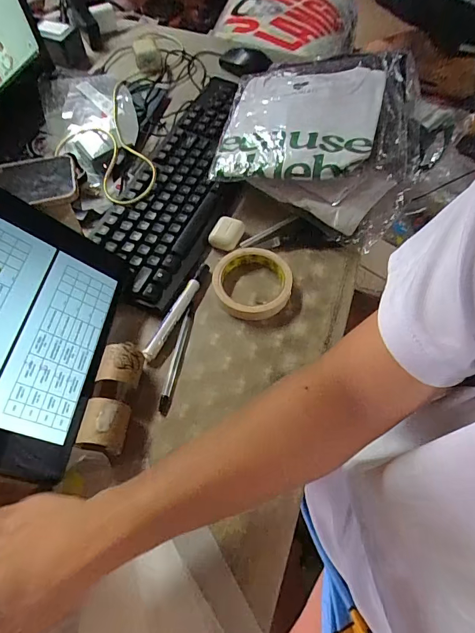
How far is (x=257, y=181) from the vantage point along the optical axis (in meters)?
0.530

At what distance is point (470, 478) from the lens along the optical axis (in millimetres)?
235

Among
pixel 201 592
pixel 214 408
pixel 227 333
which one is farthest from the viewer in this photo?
pixel 227 333

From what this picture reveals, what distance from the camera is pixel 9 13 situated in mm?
609

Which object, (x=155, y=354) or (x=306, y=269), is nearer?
(x=155, y=354)

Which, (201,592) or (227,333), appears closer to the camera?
(201,592)

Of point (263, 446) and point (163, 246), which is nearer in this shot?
point (263, 446)

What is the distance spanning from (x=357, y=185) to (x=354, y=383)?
12.26 inches

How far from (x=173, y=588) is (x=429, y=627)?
20.8 centimetres

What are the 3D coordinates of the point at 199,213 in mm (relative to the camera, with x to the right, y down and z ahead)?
(-52, -140, 546)

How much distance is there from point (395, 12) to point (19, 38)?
1856mm

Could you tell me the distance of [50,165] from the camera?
1.491ft

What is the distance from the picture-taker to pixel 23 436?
0.336 meters

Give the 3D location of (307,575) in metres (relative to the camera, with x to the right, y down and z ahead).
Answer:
(0.104, 0.384, 0.595)

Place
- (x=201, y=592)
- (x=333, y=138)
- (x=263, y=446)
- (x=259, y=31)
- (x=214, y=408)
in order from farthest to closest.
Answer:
(x=259, y=31) → (x=333, y=138) → (x=214, y=408) → (x=201, y=592) → (x=263, y=446)

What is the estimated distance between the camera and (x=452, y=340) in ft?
0.771

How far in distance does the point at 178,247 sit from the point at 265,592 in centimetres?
38.0

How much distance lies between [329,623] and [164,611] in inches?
11.71

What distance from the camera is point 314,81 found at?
0.578m

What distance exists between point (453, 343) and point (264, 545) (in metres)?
0.245

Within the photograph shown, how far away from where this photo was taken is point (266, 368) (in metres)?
0.443

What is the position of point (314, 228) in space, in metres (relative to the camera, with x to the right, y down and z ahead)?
(0.102, -0.115, 0.527)

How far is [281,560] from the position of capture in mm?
353
